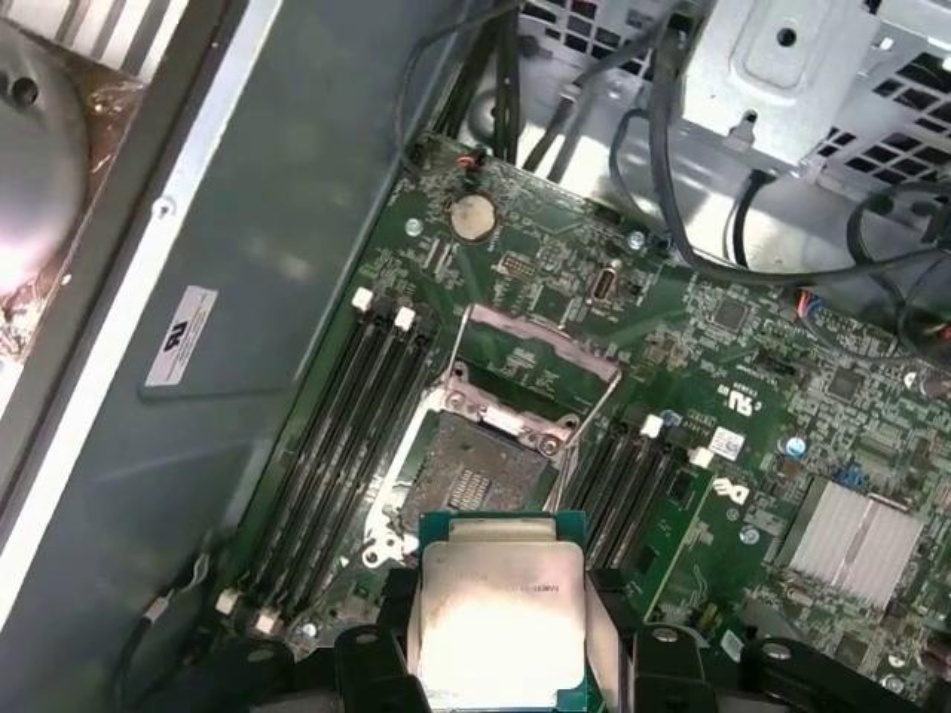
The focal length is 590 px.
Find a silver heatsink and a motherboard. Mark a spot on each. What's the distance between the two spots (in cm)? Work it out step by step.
Silver heatsink: pixel (850, 541), depth ≈ 24.9 cm
Motherboard: pixel (523, 355), depth ≈ 26.7 cm
Difference in the image plane ≈ 15.9 cm
Depth difference = 26.7 - 24.9 = 1.8 cm
Straight-line distance = √(difference in the image plane² + depth difference²) = √(15.9² + 1.8²) = 16.0 cm
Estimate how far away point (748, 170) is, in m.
0.274
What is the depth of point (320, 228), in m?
0.222
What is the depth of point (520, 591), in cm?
15.3
